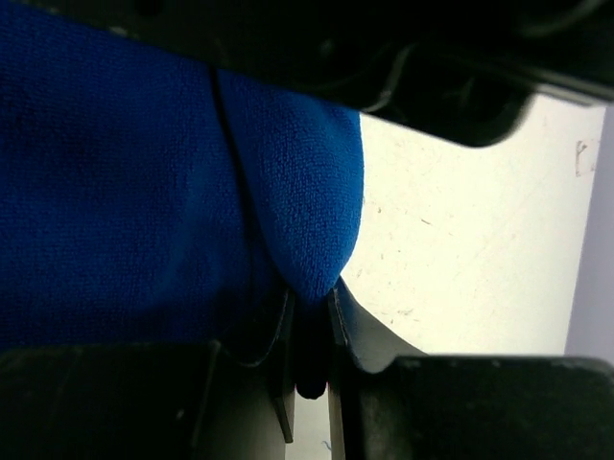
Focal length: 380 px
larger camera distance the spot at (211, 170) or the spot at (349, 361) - The spot at (211, 170).
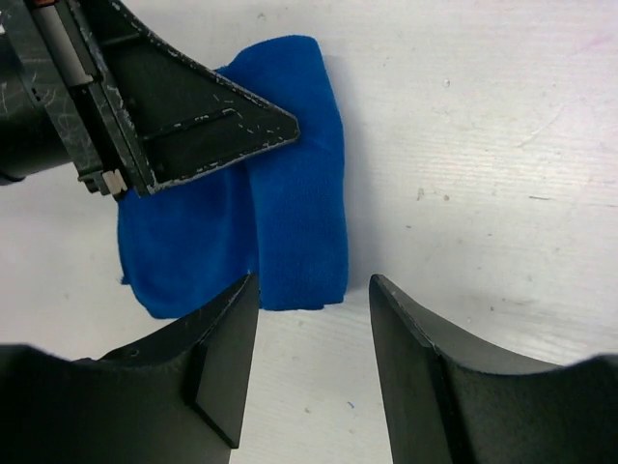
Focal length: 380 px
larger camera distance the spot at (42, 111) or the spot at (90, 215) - The spot at (90, 215).
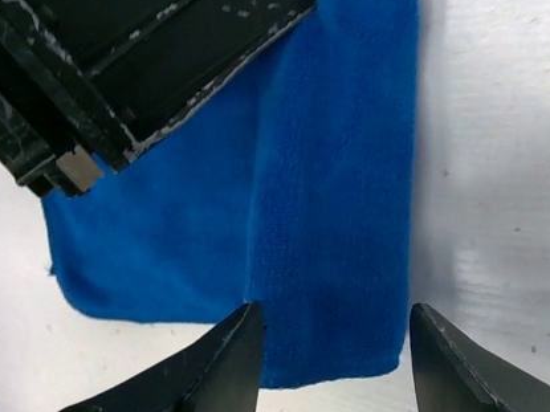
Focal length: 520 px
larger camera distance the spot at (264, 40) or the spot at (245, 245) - The spot at (245, 245).
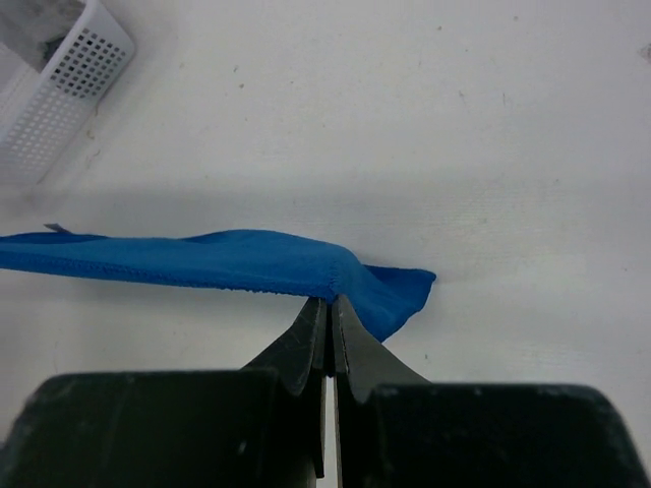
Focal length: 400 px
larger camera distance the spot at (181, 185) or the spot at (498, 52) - The spot at (181, 185).
